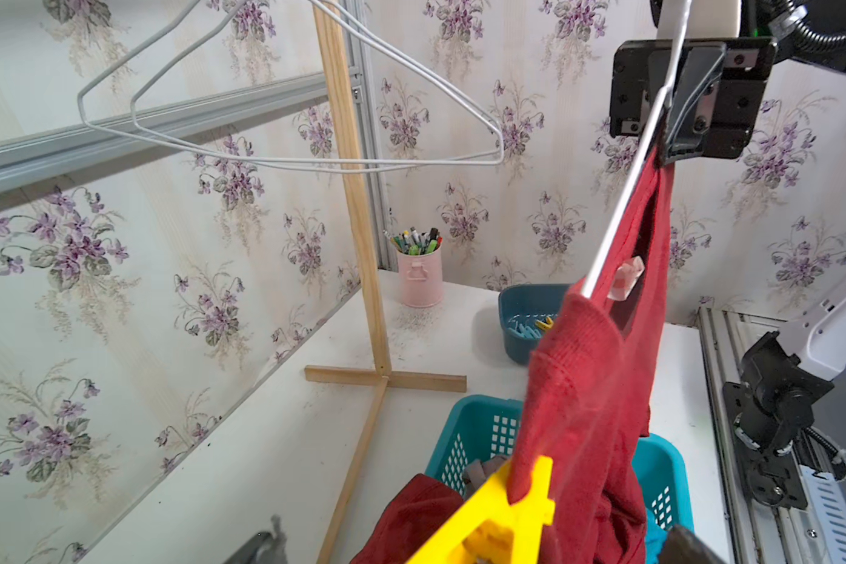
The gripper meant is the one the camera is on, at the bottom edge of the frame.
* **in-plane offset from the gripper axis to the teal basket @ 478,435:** 0.6 cm right, 26.6 cm down
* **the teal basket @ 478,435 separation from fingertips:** 42.6 cm
